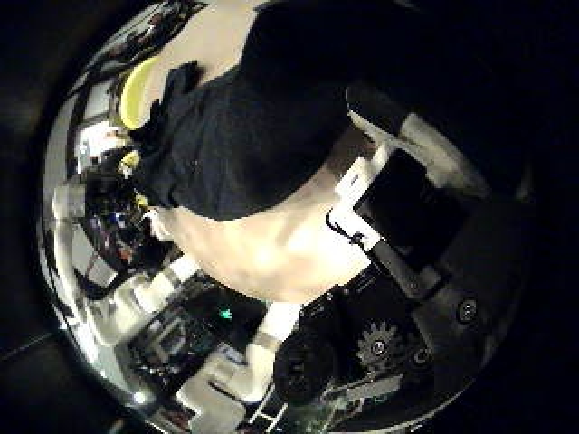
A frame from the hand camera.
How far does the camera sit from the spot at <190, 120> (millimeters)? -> 178 mm or so.
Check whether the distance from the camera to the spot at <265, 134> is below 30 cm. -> yes
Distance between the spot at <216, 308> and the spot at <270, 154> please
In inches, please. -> My estimate is 21.8 in.
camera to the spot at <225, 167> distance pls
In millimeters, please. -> Roughly 184 mm.
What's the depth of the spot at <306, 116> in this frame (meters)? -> 0.122 m from the camera.
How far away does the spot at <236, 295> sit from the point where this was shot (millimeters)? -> Its depth is about 498 mm.
